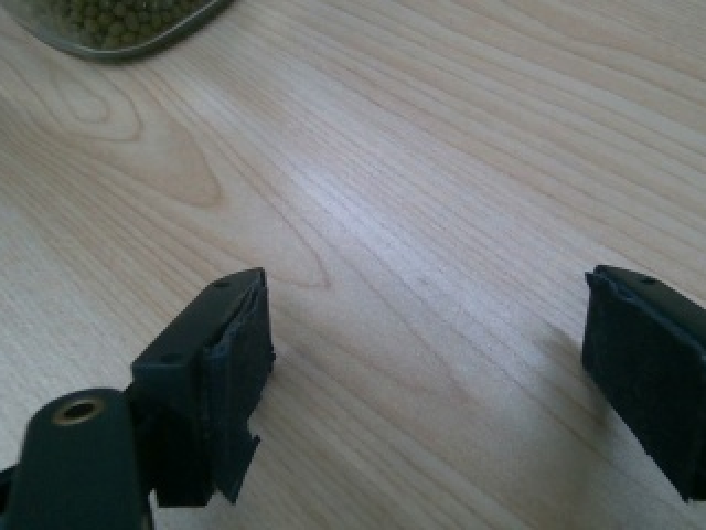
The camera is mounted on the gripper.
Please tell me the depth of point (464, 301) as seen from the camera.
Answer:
Approximately 0.144 m.
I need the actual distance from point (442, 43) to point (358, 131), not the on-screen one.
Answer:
Approximately 0.058 m.
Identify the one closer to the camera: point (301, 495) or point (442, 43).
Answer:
Point (301, 495).
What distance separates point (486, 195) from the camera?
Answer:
Approximately 0.160 m.
